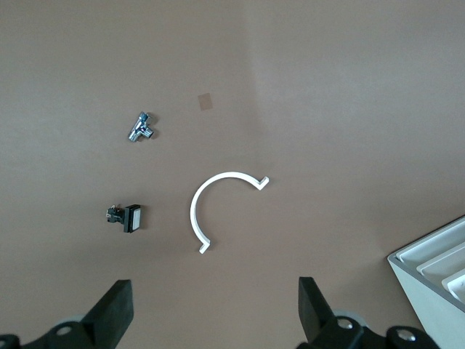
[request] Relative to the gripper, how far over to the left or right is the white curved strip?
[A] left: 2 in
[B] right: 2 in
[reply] [B] right: 2 in
